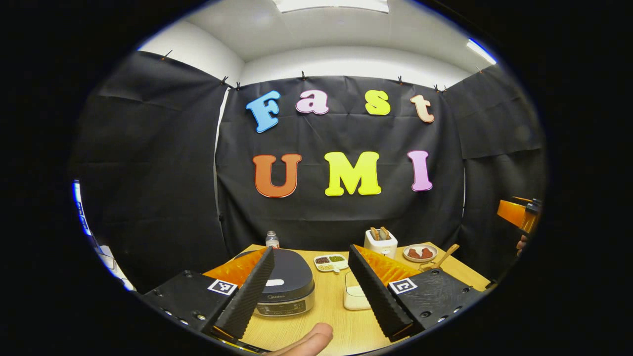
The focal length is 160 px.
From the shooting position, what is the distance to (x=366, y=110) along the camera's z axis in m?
0.902

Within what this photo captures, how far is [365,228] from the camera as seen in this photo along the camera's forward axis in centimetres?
86.0

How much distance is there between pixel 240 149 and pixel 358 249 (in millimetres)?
1010

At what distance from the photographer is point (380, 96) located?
0.902 meters

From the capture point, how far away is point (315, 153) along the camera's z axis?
2.992ft

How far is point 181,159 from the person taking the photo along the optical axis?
65.3 centimetres

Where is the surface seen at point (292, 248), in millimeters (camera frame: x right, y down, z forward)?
(-143, 474, 872)

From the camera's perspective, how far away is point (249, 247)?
796 millimetres

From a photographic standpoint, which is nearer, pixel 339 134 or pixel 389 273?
pixel 389 273

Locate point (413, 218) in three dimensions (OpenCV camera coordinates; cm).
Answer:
(58.8, 26.6, 79.4)

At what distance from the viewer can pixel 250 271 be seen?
0.283ft

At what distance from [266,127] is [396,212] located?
1.011 m

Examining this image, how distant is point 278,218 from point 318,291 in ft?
1.794

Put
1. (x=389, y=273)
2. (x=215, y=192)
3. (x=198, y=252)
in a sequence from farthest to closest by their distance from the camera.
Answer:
(x=215, y=192)
(x=198, y=252)
(x=389, y=273)

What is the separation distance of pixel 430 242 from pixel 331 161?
33.42 inches

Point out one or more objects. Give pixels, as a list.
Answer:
- dark rice cooker [284, 287]
- spoon [452, 249]
- wooden table [331, 316]

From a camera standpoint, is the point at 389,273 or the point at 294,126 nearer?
the point at 389,273

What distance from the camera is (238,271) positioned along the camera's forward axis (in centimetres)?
8.3
